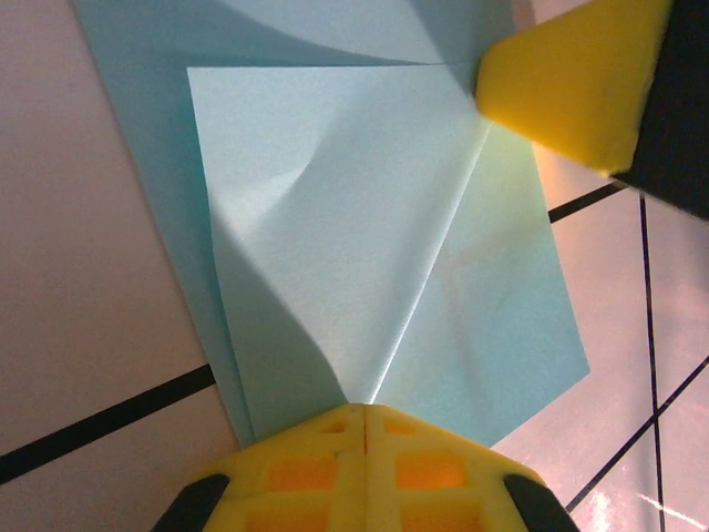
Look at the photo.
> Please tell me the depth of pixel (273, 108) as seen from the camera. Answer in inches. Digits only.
3.1
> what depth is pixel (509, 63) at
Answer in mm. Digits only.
94
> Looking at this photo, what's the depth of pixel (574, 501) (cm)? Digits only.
15.1
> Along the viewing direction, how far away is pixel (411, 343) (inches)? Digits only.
4.0
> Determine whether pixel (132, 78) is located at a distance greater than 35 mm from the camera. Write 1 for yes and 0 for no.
1
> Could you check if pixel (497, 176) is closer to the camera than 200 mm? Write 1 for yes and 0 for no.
1
